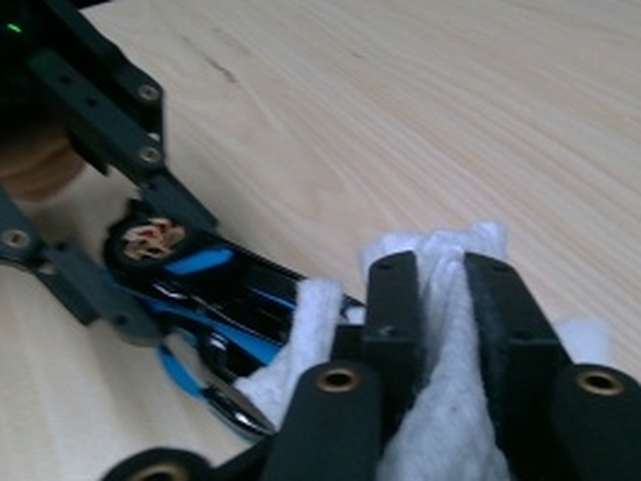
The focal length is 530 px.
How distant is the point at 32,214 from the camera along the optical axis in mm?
281

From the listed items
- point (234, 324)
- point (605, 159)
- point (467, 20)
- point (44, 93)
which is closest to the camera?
point (234, 324)

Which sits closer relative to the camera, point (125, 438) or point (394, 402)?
point (394, 402)

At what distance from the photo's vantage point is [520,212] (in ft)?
0.779

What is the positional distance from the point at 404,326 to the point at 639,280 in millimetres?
172

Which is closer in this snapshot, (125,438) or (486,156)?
(125,438)

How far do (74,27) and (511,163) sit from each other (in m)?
0.196

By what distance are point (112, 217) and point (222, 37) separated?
7.68 inches

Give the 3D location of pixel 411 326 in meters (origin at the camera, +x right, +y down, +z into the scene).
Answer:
(0.013, 0.013, 0.076)

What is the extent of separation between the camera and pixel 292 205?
0.858 feet

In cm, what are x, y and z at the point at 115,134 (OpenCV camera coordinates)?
(-6.3, -3.3, 17.6)

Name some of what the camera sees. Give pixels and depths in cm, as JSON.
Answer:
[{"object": "white wipe", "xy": [443, 450], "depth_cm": 6.8}]

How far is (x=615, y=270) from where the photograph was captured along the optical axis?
0.206 metres

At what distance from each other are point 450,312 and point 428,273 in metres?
0.013

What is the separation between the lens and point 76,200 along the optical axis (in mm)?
286

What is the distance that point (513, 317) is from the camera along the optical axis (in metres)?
0.077

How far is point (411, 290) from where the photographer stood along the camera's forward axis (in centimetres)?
8.6

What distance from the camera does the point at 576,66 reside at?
1.053ft
